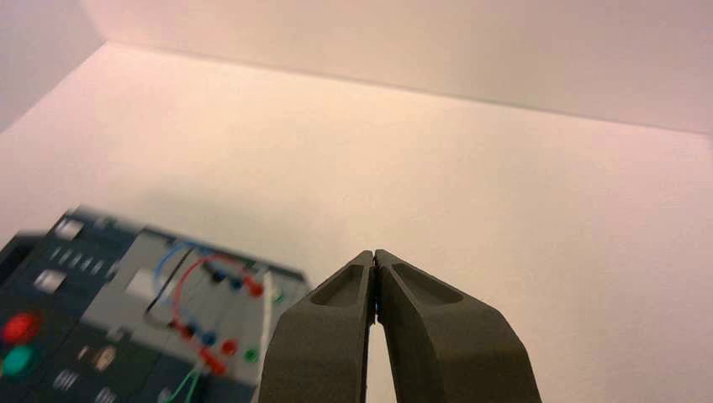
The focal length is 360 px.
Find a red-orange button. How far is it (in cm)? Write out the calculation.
Pixel: (21, 329)
Endpoints: (20, 313), (20, 343)
Apparent size = 343 − 313 = 30 px
Real size ≈ 3.0 cm
Distance = focal length × real size ÷ apparent size = 360 × 3.0 ÷ 30 = 36.0 cm
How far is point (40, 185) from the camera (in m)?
0.572
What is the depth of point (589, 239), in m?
0.452
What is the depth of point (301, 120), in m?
0.609
